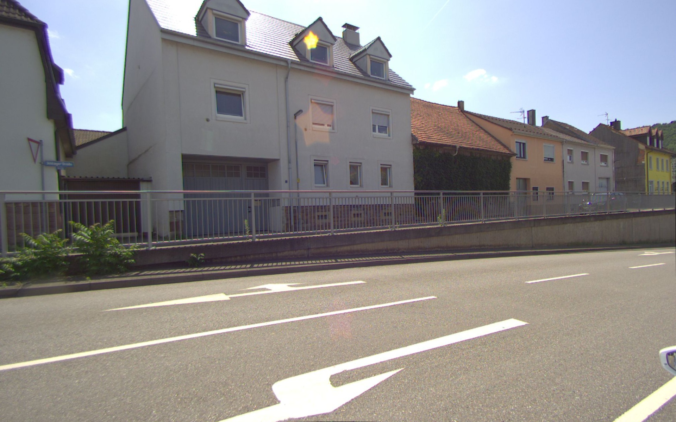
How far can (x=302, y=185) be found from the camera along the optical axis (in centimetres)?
1686

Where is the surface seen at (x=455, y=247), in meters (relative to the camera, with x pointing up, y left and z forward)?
(-1.28, -4.53, 13.74)

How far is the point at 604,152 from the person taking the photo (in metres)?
39.1

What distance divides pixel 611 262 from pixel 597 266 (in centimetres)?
165

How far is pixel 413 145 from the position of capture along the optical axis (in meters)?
21.4

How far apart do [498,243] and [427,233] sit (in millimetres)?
4489

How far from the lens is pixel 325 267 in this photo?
925cm

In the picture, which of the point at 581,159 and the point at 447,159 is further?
the point at 581,159

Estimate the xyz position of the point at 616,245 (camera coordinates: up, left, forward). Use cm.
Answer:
(-173, -1543, 1939)

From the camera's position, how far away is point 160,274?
7.69m

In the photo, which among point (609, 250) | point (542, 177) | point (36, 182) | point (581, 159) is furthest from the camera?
point (581, 159)

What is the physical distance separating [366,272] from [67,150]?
629 inches

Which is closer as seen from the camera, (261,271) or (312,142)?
(261,271)

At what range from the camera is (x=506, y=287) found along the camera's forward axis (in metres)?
7.29

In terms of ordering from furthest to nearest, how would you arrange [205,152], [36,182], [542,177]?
[542,177] > [205,152] > [36,182]

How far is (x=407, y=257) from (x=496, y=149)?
18.4 metres

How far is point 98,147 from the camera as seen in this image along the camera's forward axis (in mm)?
19150

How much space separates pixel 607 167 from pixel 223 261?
45757 mm

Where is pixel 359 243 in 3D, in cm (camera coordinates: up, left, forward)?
(-95, -61, 1122)

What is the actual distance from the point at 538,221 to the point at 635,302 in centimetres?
1161

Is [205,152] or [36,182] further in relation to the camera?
[205,152]

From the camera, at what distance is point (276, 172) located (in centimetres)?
1647

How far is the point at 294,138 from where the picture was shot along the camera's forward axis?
54.3ft
